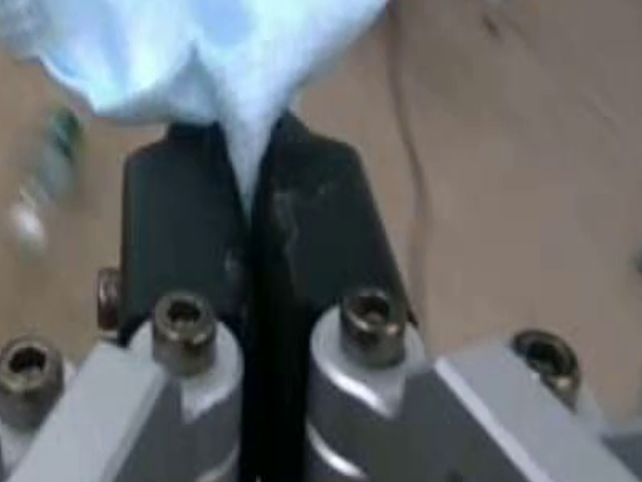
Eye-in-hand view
The spot at pixel (x=500, y=44) appears at a camera distance of 82.8 in.
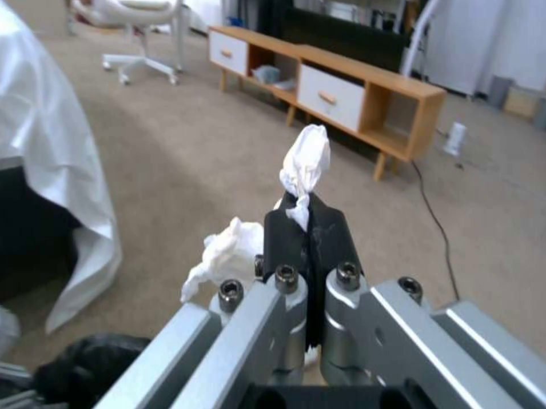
The spot at pixel (x=216, y=147) appears at a camera distance of 62.7 in.
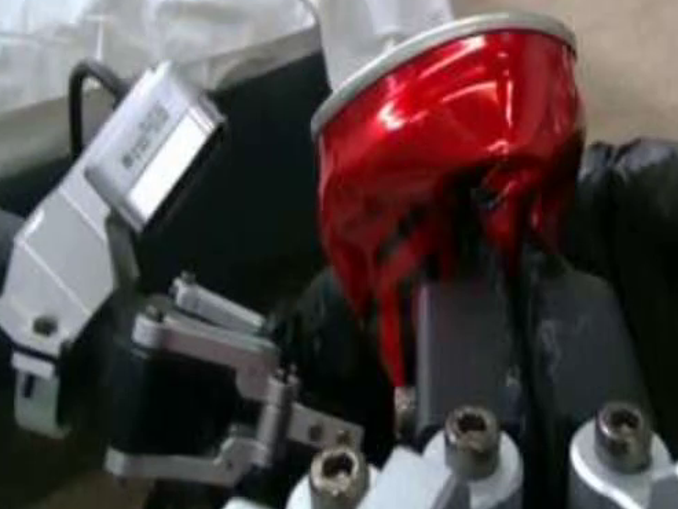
The spot at pixel (x=600, y=98) appears at a camera distance of 46.9 in.
